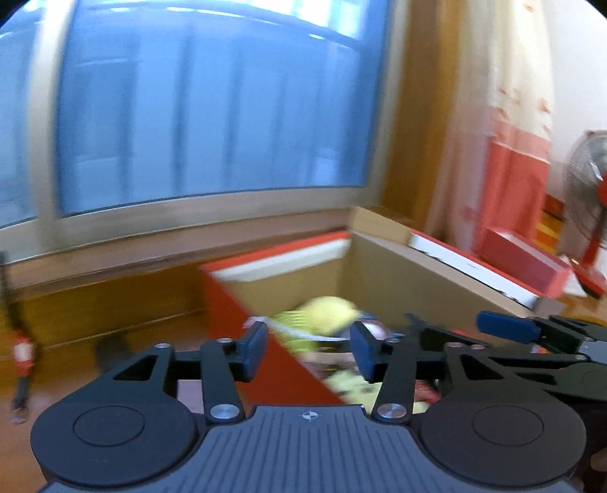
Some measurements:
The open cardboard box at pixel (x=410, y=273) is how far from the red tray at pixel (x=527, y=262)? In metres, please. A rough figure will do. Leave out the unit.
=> 0.51
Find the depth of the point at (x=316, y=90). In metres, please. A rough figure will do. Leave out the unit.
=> 0.50
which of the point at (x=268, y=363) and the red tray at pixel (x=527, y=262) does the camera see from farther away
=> red tray at pixel (x=527, y=262)
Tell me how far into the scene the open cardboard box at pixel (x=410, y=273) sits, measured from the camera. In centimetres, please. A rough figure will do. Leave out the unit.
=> 38
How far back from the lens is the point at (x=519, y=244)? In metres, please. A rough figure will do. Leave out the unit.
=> 0.74
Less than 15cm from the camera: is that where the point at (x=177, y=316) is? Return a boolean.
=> False
